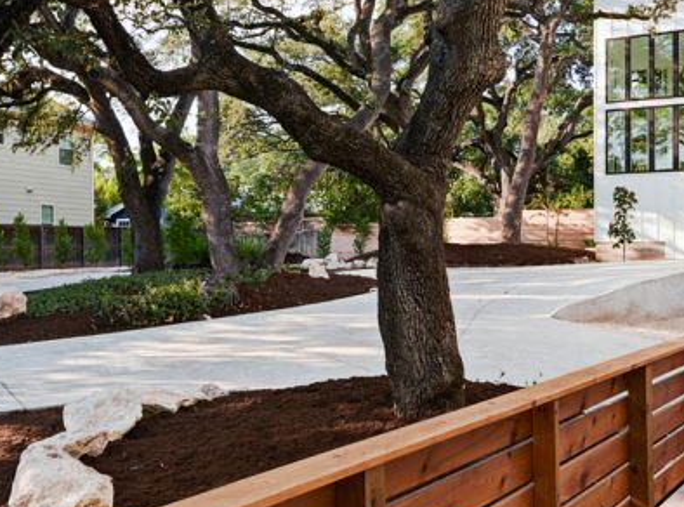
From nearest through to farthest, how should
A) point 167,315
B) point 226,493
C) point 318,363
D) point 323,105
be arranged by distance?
1. point 226,493
2. point 318,363
3. point 167,315
4. point 323,105

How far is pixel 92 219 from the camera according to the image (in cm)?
2972

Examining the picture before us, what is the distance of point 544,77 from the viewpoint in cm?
1938

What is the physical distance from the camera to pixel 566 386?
3.18 m

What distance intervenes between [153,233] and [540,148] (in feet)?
44.6

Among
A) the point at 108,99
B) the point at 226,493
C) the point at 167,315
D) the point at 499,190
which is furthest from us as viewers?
the point at 499,190

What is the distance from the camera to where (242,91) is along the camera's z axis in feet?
16.4

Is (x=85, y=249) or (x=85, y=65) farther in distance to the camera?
(x=85, y=249)

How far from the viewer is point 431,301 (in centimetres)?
540

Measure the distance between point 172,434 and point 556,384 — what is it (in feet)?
10.4

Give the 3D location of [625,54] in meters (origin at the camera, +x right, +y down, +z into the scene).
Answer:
(6.67, -4.67, 21.13)

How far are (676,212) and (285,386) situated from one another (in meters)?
15.3

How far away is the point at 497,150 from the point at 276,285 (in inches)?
428

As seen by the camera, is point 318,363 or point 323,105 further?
point 323,105

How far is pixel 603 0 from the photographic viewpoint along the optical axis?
66.6 feet

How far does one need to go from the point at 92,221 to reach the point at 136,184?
51.7 feet

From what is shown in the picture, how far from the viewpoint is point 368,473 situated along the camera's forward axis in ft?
6.71

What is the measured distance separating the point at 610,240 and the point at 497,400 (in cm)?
1852

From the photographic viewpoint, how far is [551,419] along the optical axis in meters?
3.11

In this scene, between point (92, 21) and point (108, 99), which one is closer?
point (92, 21)

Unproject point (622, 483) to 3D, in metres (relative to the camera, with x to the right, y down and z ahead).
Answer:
(1.23, 1.02, 3.92)

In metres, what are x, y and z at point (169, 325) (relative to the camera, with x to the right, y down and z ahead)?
(-2.04, 0.85, 10.39)

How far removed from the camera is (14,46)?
17.0ft
